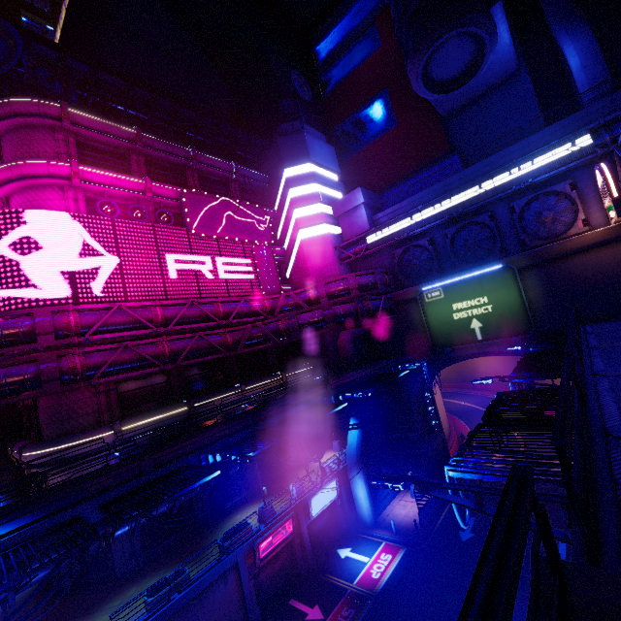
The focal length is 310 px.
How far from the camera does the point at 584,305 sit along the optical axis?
21.1 m

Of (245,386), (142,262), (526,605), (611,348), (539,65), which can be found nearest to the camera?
(611,348)

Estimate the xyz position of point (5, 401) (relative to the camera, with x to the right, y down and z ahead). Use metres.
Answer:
(-15.47, 4.60, 15.74)

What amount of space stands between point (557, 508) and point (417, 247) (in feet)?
77.3

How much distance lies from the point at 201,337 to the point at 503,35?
34.7m

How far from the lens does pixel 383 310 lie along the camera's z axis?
28.1 m

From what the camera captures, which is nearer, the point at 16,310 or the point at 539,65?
the point at 16,310

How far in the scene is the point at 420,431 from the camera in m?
29.8

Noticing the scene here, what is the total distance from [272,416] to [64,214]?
1905 centimetres

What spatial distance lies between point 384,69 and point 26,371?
1822 inches

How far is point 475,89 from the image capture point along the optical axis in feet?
102

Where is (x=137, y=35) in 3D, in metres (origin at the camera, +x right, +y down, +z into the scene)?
(-26.62, -42.28, 47.72)

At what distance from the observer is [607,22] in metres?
29.9

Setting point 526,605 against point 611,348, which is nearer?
point 611,348

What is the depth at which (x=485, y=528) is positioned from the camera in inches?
895

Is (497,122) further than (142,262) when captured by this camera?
Yes

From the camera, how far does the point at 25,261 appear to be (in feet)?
61.3

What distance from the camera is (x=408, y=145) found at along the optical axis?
37.0 metres

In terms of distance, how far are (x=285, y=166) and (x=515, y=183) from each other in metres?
23.4

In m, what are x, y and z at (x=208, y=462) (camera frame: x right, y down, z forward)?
(-4.03, 5.97, 12.21)

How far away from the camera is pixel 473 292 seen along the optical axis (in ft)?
81.6

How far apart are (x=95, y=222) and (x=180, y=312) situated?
27.6 feet

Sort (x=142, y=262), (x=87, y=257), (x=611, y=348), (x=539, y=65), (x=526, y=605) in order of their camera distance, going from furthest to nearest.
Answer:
(x=539, y=65), (x=142, y=262), (x=87, y=257), (x=526, y=605), (x=611, y=348)
